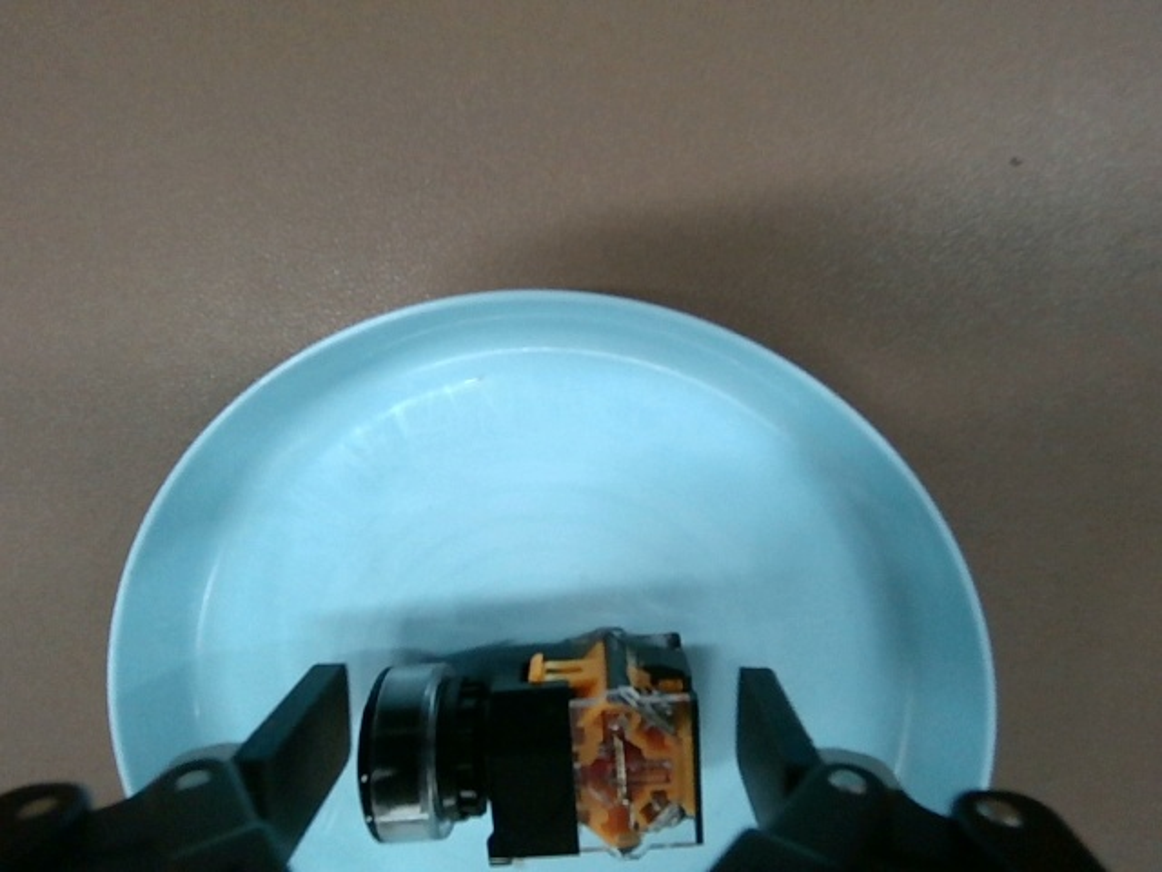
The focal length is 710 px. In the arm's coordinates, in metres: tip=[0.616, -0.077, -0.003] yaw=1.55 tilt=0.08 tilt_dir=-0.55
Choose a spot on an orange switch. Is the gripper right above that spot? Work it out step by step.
Orange switch: at (600, 745)
Going straight down, the gripper lands at: (542, 710)
Gap right in the picture ≈ 0.014 m
Gap up in the picture ≈ 0.007 m (measured in the arm's xy plane; from this camera angle, the point appears below the landing spot)
Picture right, in the arm's axes = (cos(yaw), sin(yaw)) = (cos(1.55), sin(1.55)) = (0.021, 1.000)
Picture up, in the arm's axes = (-sin(yaw), cos(yaw)) = (-1.000, 0.021)
Move = gap right × picture right + gap up × picture up = 0.014 × (0.021, 1.000) + 0.007 × (-1.000, 0.021) = (-0.007, 0.014) m
Goal = tip + move = (0.616, -0.077) + (-0.007, 0.014) = (0.609, -0.063) m
Length of the move = √((-0.007)² + 0.014²) = 0.016 m
Lined up (within 0.02 m)? 0.016 < 0.02, so yes
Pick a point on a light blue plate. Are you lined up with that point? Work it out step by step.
Light blue plate: at (547, 456)
Going straight down, the gripper lands at: (542, 710)
Gap right in the picture ≈ 0.004 m
Gap up in the picture ≈ 0.061 m
Picture right, in the arm's axes = (cos(yaw), sin(yaw)) = (cos(1.55), sin(1.55)) = (0.021, 1.000)
Picture up, in the arm's axes = (-sin(yaw), cos(yaw)) = (-1.000, 0.021)
Move = gap right × picture right + gap up × picture up = 0.004 × (0.021, 1.000) + 0.061 × (-1.000, 0.021) = (-0.061, 0.005) m
Goal = tip + move = (0.616, -0.077) + (-0.061, 0.005) = (0.555, -0.072) m
Length of the move = √((-0.061)² + 0.005²) = 0.061 m
Lined up (within 0.02 m)? 0.061 ≥ 0.02, so no
